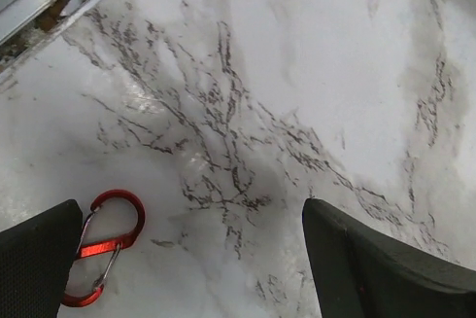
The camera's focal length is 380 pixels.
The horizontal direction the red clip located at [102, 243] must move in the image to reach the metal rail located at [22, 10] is left.
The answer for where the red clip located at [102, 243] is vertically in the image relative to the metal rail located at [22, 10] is down.
